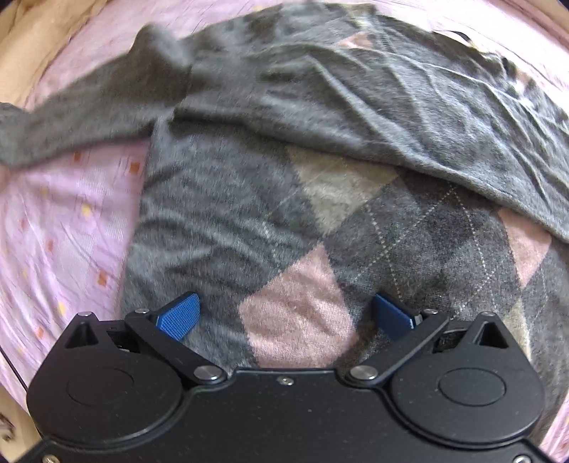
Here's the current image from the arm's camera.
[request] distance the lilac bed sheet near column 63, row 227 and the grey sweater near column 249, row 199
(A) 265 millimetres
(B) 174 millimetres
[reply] B
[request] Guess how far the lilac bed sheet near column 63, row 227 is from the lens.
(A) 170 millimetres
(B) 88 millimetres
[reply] A
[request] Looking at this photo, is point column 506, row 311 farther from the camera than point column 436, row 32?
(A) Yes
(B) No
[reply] B
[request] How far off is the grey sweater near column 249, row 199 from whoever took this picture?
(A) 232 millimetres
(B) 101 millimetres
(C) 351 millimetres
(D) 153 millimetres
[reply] D
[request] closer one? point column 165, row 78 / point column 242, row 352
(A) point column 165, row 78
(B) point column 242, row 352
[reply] B
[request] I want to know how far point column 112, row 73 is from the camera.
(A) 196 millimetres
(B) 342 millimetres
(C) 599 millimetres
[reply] A
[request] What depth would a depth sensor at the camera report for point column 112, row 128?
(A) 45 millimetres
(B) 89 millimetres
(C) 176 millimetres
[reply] C
